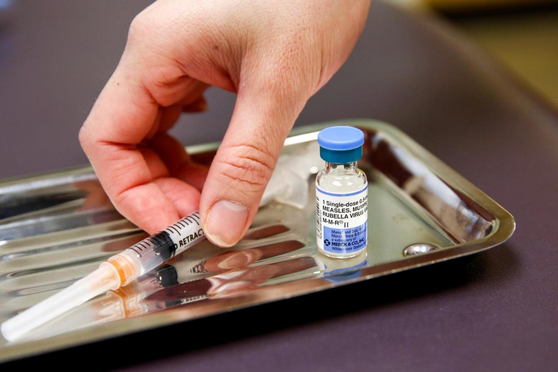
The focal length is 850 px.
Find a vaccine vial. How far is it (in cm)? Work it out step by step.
Pixel: (341, 194)
Edge pixels: (340, 126), (341, 258)
Span in pixels = sqrt((341 - 340)**2 + (258 - 126)**2) = 132 px
Real span ~ 4.1 cm
Depth = focal length * real span / span in pixels = 850 * 4.1 / 132 = 26.4 cm
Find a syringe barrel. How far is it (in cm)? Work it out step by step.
Pixel: (158, 248)
Edge pixels: (117, 270), (201, 223)
Span in pixels = sqrt((201 - 117)**2 + (270 - 223)**2) = 96 px
Real span ~ 3.1 cm
Depth = focal length * real span / span in pixels = 850 * 3.1 / 96 = 27.4 cm
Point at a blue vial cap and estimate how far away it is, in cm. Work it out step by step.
Pixel: (341, 143)
Edge pixels: (318, 143), (363, 143)
Span in pixels = 363 - 318 = 45 px
Real span ~ 1.4 cm
Depth = focal length * real span / span in pixels = 850 * 1.4 / 45 = 26.4 cm
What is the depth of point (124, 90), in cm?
28.5
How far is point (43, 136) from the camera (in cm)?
37.7
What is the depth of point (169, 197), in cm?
30.6
